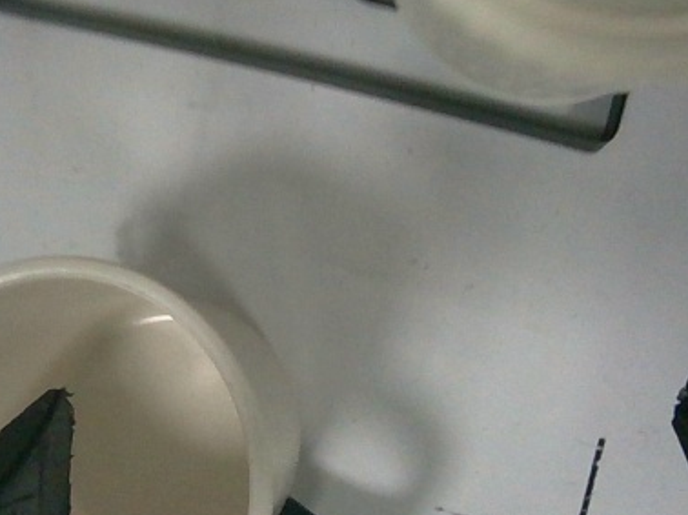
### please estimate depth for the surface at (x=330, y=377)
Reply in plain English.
Maybe 0.233 metres.

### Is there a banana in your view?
No, there is no banana in view.

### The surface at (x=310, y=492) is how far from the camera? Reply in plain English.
It's about 0.230 metres away.

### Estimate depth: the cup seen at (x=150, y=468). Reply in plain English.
It's roughly 0.229 metres from the lens.

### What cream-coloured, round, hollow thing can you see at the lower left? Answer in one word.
Cup

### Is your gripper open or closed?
It's open.

